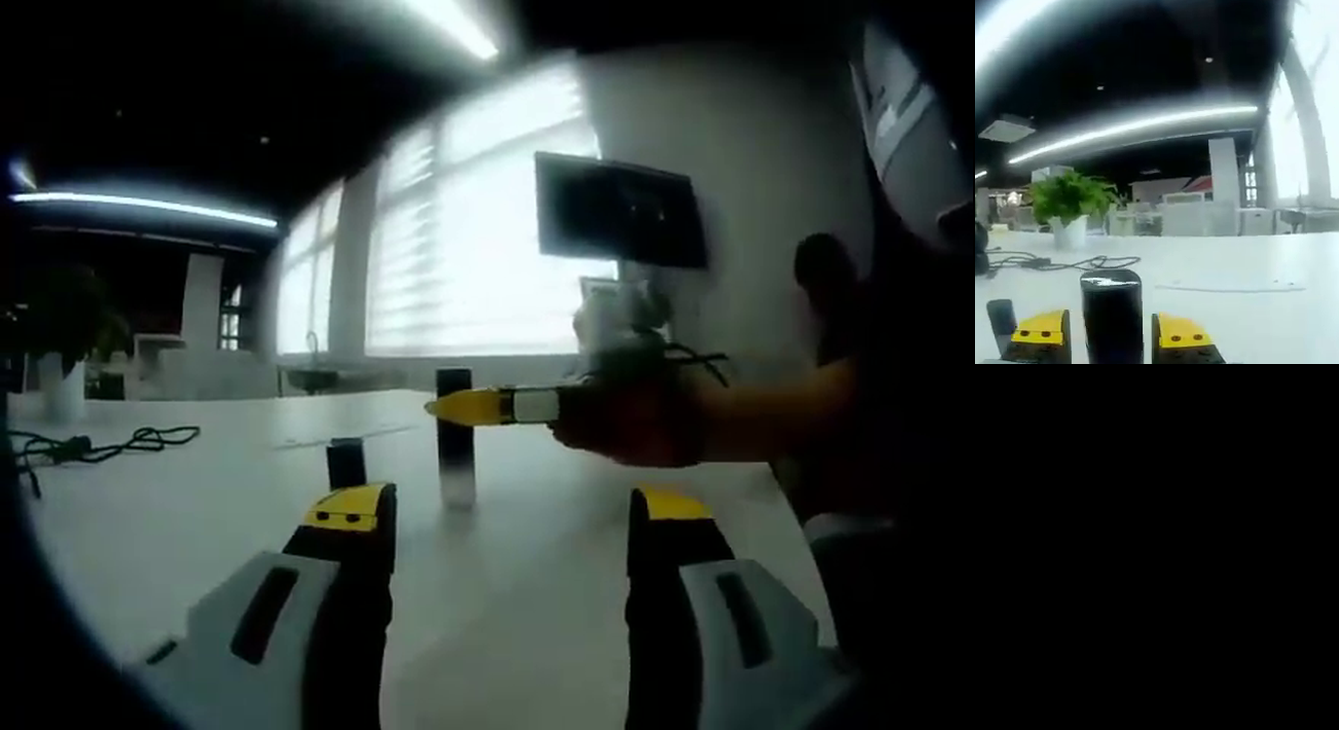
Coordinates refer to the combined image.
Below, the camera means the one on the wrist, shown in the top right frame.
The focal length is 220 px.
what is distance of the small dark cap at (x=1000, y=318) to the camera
0.11 metres
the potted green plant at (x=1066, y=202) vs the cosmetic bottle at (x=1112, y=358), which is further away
The potted green plant
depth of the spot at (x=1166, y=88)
3.16 metres
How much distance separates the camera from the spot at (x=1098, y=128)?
4.05 metres
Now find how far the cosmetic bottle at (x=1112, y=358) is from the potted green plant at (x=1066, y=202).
0.73 metres
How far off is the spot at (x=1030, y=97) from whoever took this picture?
2.69 metres
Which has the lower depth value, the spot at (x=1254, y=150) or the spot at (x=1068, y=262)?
The spot at (x=1068, y=262)
